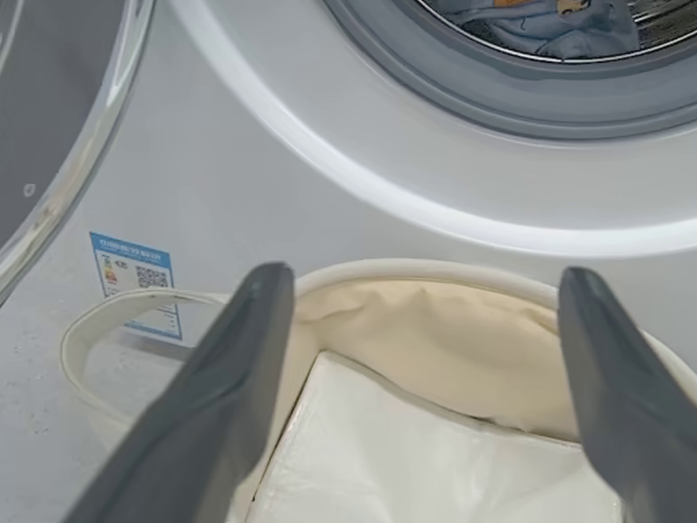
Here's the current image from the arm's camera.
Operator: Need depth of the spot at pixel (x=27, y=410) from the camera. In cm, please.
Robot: 62.9 centimetres
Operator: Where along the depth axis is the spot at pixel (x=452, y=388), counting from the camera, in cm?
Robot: 51.3 centimetres
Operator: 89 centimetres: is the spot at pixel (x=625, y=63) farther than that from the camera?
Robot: no
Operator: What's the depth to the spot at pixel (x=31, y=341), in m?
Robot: 0.685 metres
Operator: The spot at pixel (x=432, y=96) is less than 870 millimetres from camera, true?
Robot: yes
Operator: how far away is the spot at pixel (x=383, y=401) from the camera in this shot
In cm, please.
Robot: 52.1 centimetres
